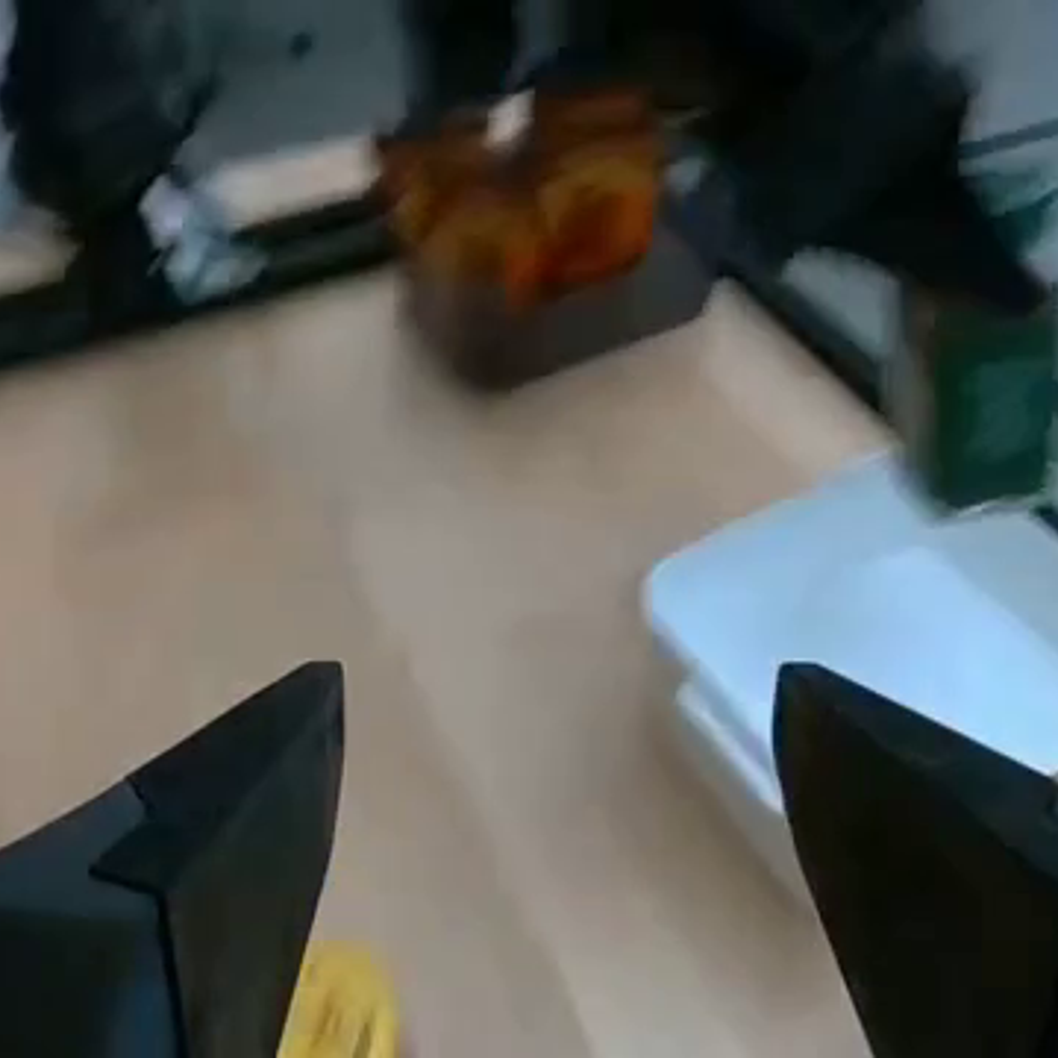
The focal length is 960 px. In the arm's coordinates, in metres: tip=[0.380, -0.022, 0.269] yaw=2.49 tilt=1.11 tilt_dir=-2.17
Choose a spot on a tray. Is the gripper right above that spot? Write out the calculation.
Tray: pixel (936, 630)
Spot straight below the gripper: below the image
Error right in the image ~ 0.173 m
Error up in the image ~ 0.200 m
Image right, in the arm's axes = (cos(yaw), sin(yaw)) = (cos(2.49), sin(2.49)) = (-0.795, 0.606)
Image up, in the arm's axes = (-sin(yaw), cos(yaw)) = (-0.606, -0.795)
Move = error right * image right + error up * image up = 0.173 * (-0.795, 0.606) + 0.200 * (-0.606, -0.795) = (-0.259, -0.054) m
Goal = tip + move = (0.380, -0.022) + (-0.259, -0.054) = (0.121, -0.076) m
Distance to move = sqrt((-0.259)**2 + (-0.054)**2) = 0.265 m
Lined up (within 0.02 m)? 0.265 >= 0.02, so no
